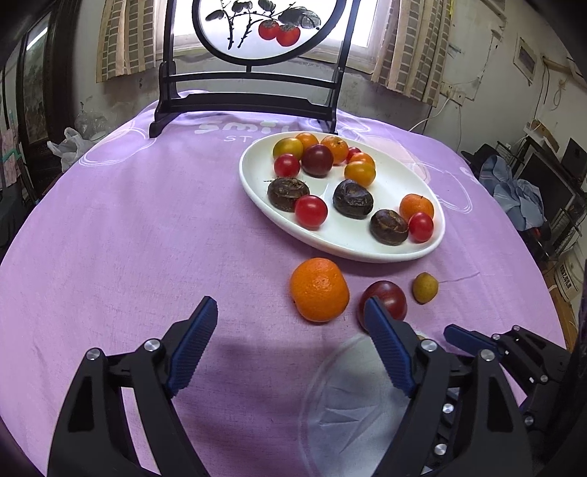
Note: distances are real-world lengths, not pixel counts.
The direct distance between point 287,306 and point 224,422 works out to 9.7 cm.
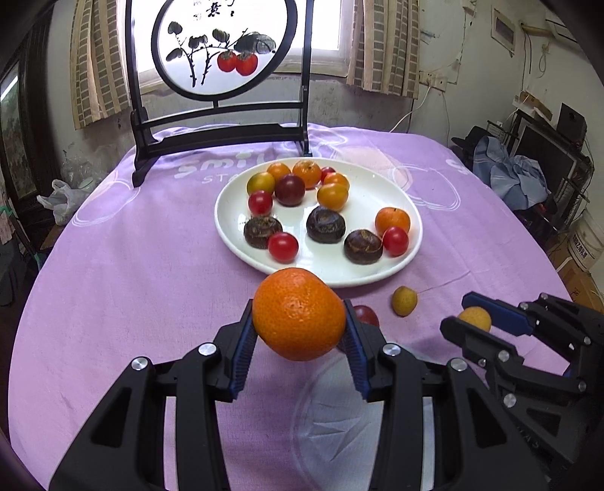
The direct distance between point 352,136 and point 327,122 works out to 59.3 cm.
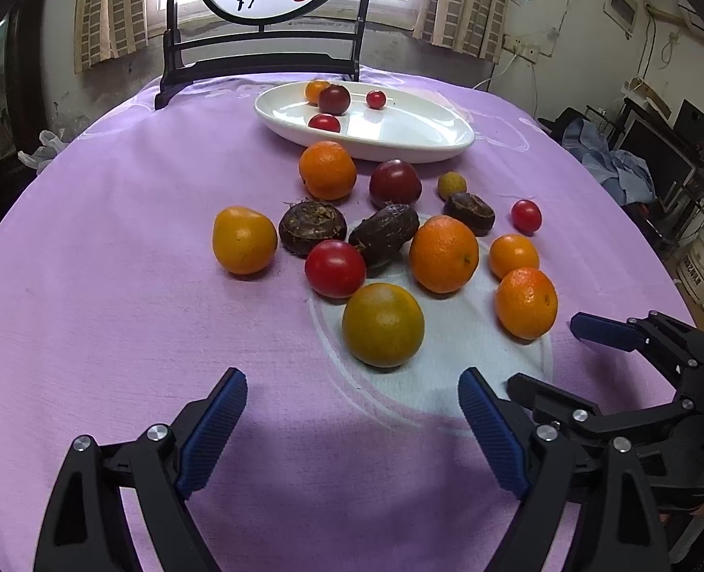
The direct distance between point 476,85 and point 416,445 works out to 122.2 cm.
